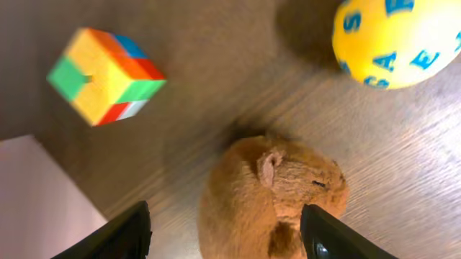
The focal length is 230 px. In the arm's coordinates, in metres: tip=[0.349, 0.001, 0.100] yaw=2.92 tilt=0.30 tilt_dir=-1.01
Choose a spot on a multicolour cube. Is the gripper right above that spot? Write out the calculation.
Multicolour cube: at (104, 76)
Going straight down, the gripper lands at: (245, 169)
Offset right in the picture ≈ -0.103 m
Offset up in the picture ≈ 0.055 m
Picture right, in the arm's axes = (cos(yaw), sin(yaw)) = (cos(2.92), sin(2.92)) = (-0.976, 0.220)
Picture up, in the arm's axes = (-sin(yaw), cos(yaw)) = (-0.220, -0.976)
Move = offset right × picture right + offset up × picture up = -0.103 × (-0.976, 0.220) + 0.055 × (-0.220, -0.976) = (0.088, -0.076) m
Goal = tip + move = (0.349, 0.001) + (0.088, -0.076) = (0.437, -0.075) m
Distance to move = √(0.088² + (-0.076)²) = 0.116 m
Lined up (within 0.02 m)? 0.116 ≥ 0.02, so no
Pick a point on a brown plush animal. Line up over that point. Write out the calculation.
Brown plush animal: at (271, 176)
Going straight down, the gripper lands at: (245, 169)
Offset right in the picture ≈ 0.015 m
Offset up in the picture ≈ -0.002 m
Picture right, in the arm's axes = (cos(yaw), sin(yaw)) = (cos(2.92), sin(2.92)) = (-0.976, 0.220)
Picture up, in the arm's axes = (-sin(yaw), cos(yaw)) = (-0.220, -0.976)
Move = offset right × picture right + offset up × picture up = 0.015 × (-0.976, 0.220) + (-0.002) × (-0.220, -0.976) = (-0.014, 0.005) m
Goal = tip + move = (0.349, 0.001) + (-0.014, 0.005) = (0.335, 0.006) m
Distance to move = √((-0.014)² + 0.005²) = 0.015 m
Lined up already (within 0.02 m)? 0.015 < 0.02, so yes
